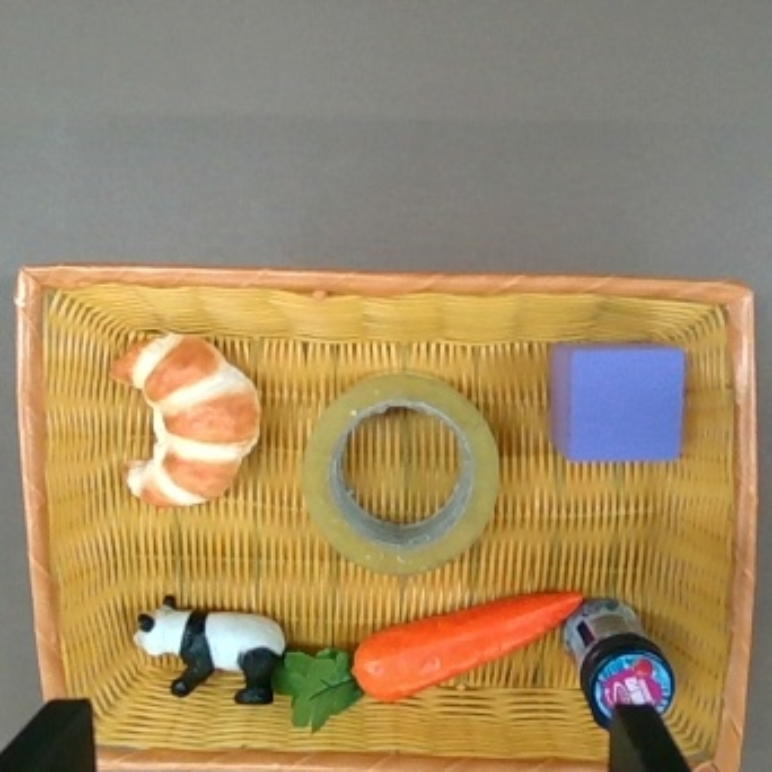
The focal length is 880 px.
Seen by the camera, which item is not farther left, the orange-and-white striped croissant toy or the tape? The tape
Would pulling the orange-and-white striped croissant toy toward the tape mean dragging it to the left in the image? No
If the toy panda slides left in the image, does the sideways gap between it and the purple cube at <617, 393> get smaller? No
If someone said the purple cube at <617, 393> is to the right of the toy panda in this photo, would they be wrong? No
